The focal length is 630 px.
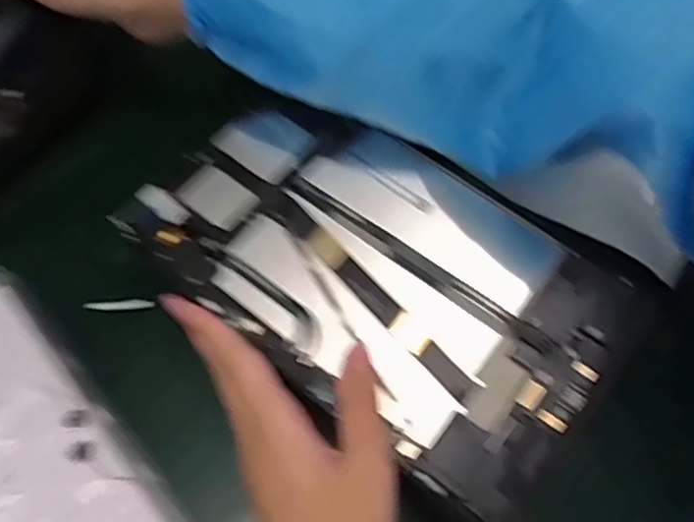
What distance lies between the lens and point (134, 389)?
14.36 inches

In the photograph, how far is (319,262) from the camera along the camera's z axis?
0.329 meters

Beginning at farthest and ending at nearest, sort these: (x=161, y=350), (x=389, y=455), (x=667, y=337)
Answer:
(x=667, y=337) > (x=161, y=350) > (x=389, y=455)

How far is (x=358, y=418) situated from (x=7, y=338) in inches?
7.33

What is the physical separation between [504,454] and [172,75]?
0.302m

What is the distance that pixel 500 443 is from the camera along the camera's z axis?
0.955 ft

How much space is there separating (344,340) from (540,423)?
100 mm

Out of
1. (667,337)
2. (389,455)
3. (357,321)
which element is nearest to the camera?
(389,455)

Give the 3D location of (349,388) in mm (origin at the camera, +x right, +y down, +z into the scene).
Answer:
(1, 61, 297)

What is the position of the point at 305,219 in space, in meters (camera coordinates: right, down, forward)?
(-0.022, -0.022, 0.338)

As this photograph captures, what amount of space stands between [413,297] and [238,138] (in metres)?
0.169

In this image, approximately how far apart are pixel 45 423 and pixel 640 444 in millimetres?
386

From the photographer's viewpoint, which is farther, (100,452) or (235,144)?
(235,144)

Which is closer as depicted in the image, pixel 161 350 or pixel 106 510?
pixel 106 510

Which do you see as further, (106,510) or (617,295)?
(617,295)

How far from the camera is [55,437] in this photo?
30.4cm

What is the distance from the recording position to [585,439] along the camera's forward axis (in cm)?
46.0

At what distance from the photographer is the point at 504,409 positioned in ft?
0.977

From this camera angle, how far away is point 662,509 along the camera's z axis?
439 millimetres

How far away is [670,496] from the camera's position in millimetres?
437

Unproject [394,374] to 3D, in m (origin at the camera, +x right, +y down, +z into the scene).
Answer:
(0.023, 0.055, 0.305)

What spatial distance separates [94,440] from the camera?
1.003ft

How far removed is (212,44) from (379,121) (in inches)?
4.16
